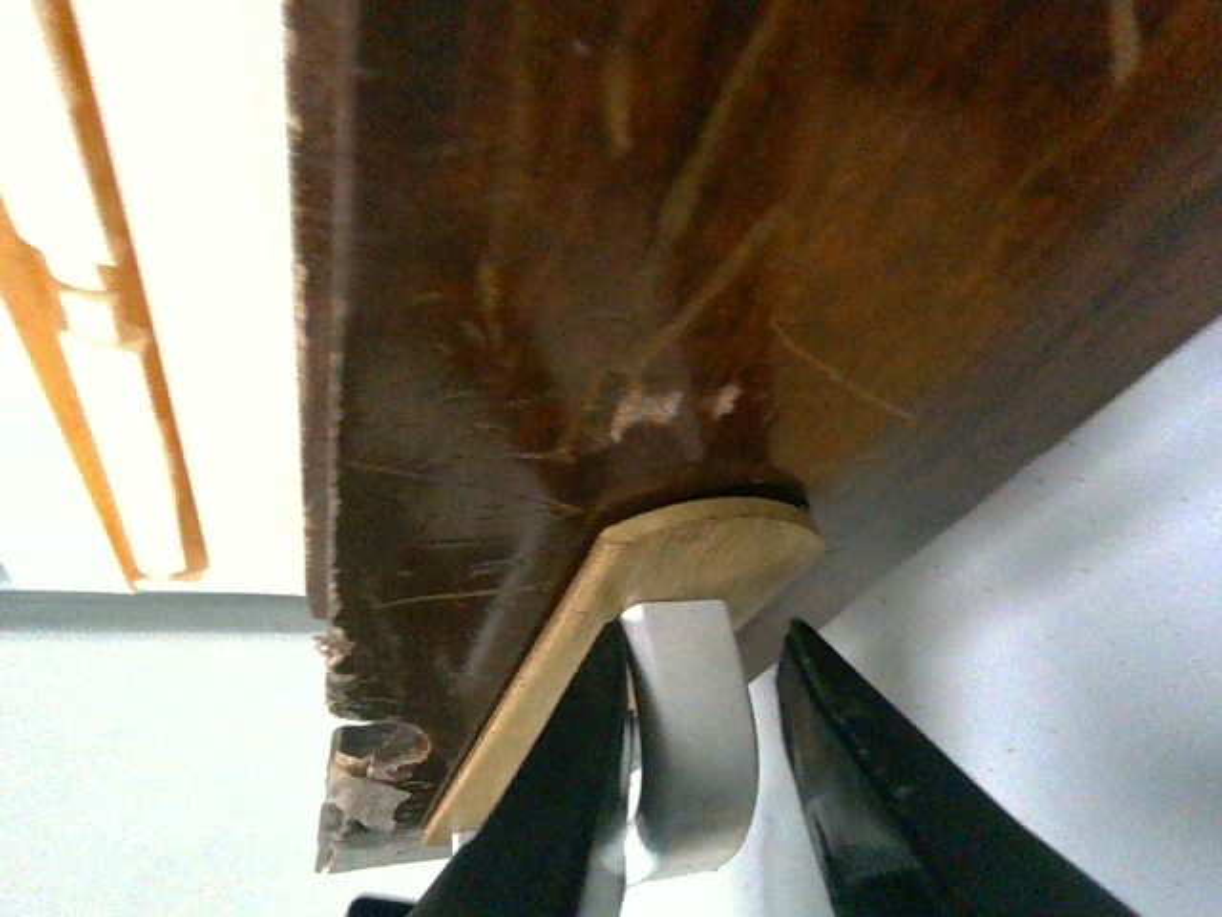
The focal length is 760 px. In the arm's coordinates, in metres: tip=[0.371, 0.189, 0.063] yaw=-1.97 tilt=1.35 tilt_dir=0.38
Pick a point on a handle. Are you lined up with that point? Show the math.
Handle: pixel (686, 736)
Going straight down, the gripper lands at: (671, 638)
Gap right in the image ≈ 0.009 m
Gap up in the image ≈ -0.011 m
Image right, in the arm's axes = (cos(yaw), sin(yaw)) = (cos(-1.97), sin(-1.97)) = (-0.389, -0.921)
Image up, in the arm's axes = (-sin(yaw), cos(yaw)) = (0.921, -0.389)
Move = gap right × image right + gap up × image up = 0.009 × (-0.389, -0.921) + (-0.011) × (0.921, -0.389) = (-0.014, -0.004) m
Target = tip + move = (0.371, 0.189) + (-0.014, -0.004) = (0.357, 0.185) m
Length of the move = √((-0.014)² + (-0.004)²) = 0.015 m
Lined up (within 0.02 m)? 0.015 < 0.02, so yes
